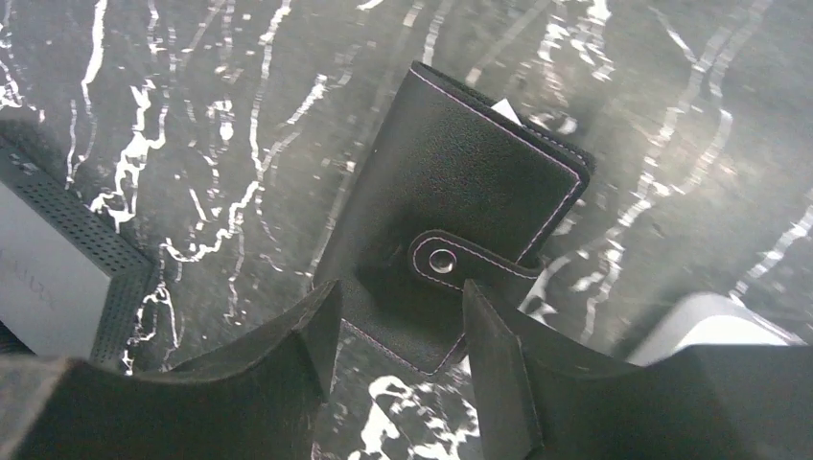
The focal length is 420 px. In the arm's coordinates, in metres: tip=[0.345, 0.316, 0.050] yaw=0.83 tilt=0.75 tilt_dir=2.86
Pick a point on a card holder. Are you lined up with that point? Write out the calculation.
Card holder: at (451, 183)
Spot straight below the gripper: (409, 281)
Error right in the picture ≈ 0.015 m
Error up in the picture ≈ 0.037 m
Picture right, in the arm's axes = (cos(yaw), sin(yaw)) = (cos(0.83), sin(0.83)) = (0.675, 0.738)
Picture up, in the arm's axes = (-sin(yaw), cos(yaw)) = (-0.738, 0.675)
Move = error right × picture right + error up × picture up = 0.015 × (0.675, 0.738) + 0.037 × (-0.738, 0.675) = (-0.017, 0.036) m
Target = tip + move = (0.345, 0.316) + (-0.017, 0.036) = (0.328, 0.352) m
Length of the move = √((-0.017)² + 0.036²) = 0.040 m
Lined up (within 0.02 m)? 0.040 ≥ 0.02, so no
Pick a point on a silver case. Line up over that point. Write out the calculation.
Silver case: at (713, 321)
Spot straight below the gripper: (409, 281)
Error right in the picture ≈ 0.099 m
Error up in the picture ≈ -0.004 m
Picture right, in the arm's axes = (cos(yaw), sin(yaw)) = (cos(0.83), sin(0.83)) = (0.675, 0.738)
Picture up, in the arm's axes = (-sin(yaw), cos(yaw)) = (-0.738, 0.675)
Move = error right × picture right + error up × picture up = 0.099 × (0.675, 0.738) + (-0.004) × (-0.738, 0.675) = (0.070, 0.070) m
Target = tip + move = (0.345, 0.316) + (0.070, 0.070) = (0.415, 0.386) m
Length of the move = √(0.070² + 0.070²) = 0.099 m
Already lined up (within 0.02 m)? 0.099 ≥ 0.02, so no
